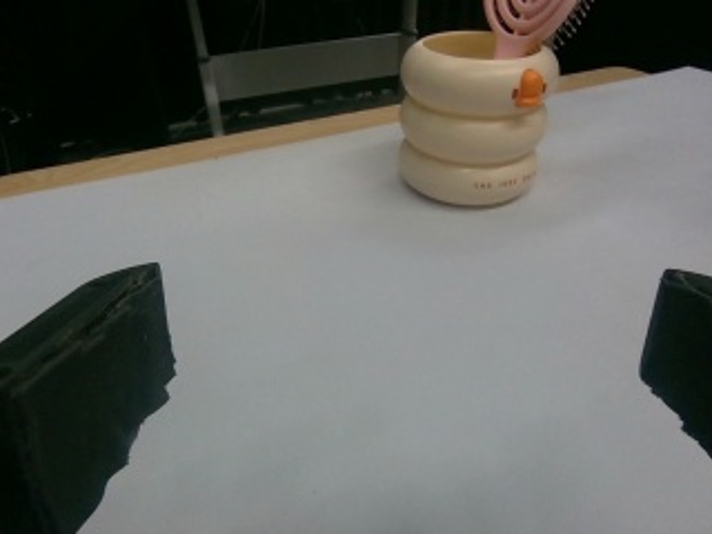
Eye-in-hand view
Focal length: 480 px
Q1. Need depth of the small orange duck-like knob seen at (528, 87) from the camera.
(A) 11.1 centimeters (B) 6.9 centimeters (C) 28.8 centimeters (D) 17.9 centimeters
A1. (C)

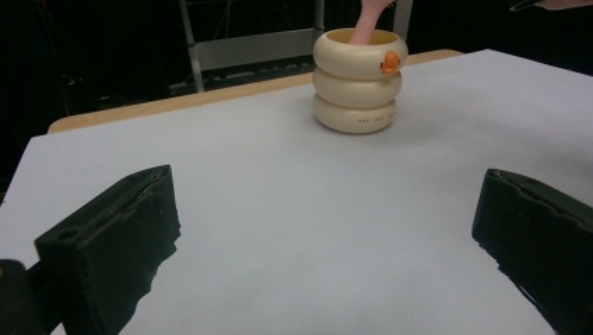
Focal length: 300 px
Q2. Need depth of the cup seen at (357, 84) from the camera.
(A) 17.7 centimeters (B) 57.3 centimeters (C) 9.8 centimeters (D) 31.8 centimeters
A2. (D)

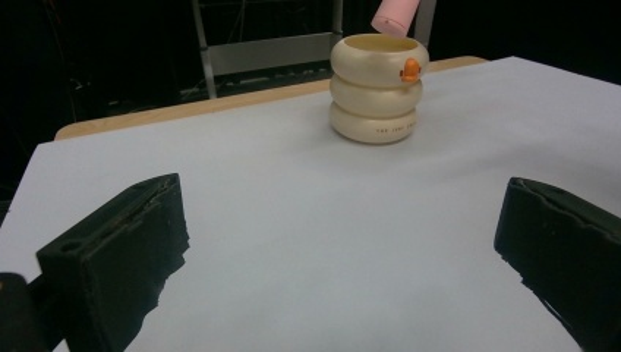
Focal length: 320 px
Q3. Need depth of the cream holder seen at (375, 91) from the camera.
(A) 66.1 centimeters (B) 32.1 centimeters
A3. (B)

